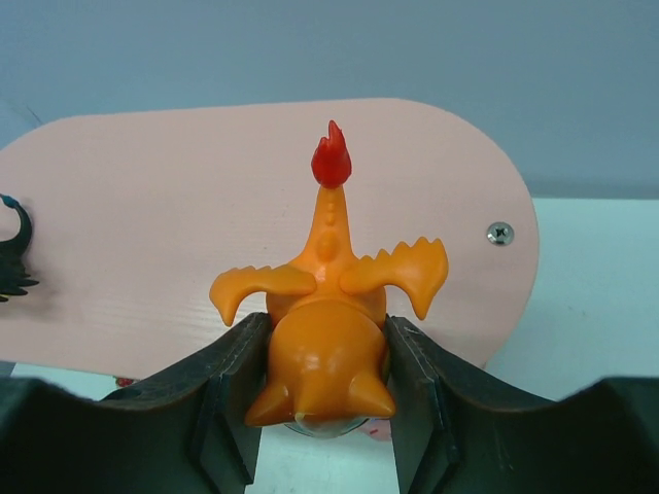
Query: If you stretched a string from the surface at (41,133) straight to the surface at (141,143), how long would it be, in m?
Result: Roughly 0.094 metres
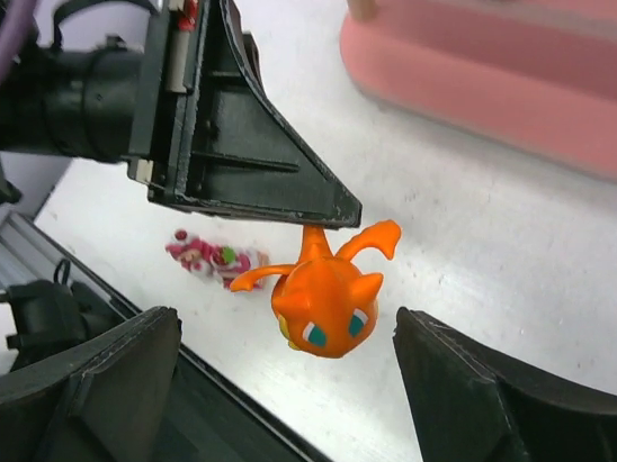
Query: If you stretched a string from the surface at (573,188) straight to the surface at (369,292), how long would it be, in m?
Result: Roughly 0.356 metres
